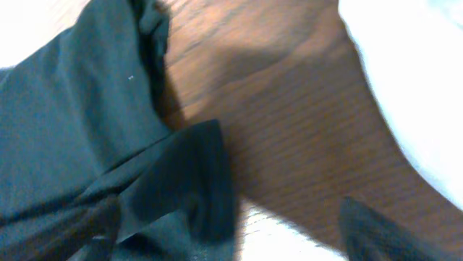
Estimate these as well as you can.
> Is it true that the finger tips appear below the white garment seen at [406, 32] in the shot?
yes
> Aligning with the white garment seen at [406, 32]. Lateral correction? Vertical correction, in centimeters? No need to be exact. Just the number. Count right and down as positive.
[7, -7]
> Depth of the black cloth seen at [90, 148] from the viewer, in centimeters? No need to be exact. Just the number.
15
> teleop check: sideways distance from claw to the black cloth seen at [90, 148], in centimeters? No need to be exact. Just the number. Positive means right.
-9
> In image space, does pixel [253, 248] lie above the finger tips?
no
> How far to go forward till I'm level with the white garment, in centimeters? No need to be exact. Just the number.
3
